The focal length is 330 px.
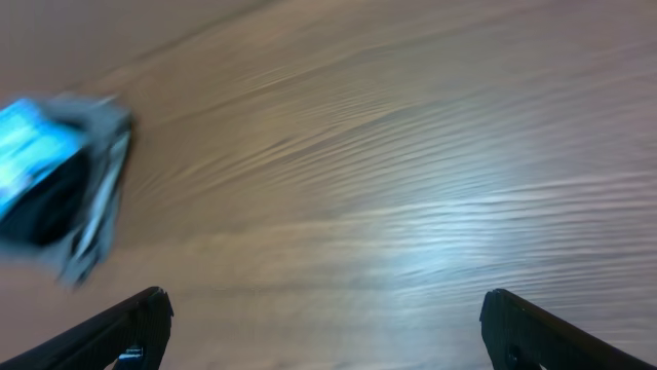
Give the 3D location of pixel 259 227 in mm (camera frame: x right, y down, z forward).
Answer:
(-90, 59, 450)

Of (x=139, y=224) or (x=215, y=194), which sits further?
(x=139, y=224)

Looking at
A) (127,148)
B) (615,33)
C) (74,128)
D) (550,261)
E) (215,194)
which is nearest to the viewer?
(550,261)

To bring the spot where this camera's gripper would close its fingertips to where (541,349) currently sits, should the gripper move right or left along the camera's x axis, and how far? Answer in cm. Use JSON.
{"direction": "right", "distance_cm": 4.6}

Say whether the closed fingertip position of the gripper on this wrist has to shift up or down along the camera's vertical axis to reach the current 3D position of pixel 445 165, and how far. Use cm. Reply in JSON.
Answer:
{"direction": "up", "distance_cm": 5.5}

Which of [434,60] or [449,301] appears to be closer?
[449,301]

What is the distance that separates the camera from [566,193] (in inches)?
12.63

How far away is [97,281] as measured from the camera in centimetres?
54.9

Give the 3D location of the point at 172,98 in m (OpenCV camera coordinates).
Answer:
(-0.271, -0.152, 0.589)

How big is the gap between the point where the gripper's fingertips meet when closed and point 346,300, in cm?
30.2

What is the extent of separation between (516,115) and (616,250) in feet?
0.512

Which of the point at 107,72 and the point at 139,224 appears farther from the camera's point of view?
the point at 107,72

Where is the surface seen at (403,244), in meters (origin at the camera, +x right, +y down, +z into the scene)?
(0.087, 0.067, 0.370)

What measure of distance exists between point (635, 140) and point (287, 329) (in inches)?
16.11

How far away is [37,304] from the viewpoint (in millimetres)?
596

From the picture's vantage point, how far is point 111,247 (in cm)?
55.6

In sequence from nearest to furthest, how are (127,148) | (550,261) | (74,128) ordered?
(550,261), (74,128), (127,148)

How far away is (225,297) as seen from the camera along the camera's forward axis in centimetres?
44.4

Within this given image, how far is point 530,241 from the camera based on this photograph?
32.3 centimetres

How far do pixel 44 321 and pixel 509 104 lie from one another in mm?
795

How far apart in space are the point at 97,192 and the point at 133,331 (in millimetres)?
580

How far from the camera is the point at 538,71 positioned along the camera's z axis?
1.176 ft

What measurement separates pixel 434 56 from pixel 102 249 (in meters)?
0.592

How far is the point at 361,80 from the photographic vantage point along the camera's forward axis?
0.444 m

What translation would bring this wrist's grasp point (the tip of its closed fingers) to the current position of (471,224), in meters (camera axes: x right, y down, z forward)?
(0.153, 0.008, 0.252)

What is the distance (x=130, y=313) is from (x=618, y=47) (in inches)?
18.08

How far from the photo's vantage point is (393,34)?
442 millimetres
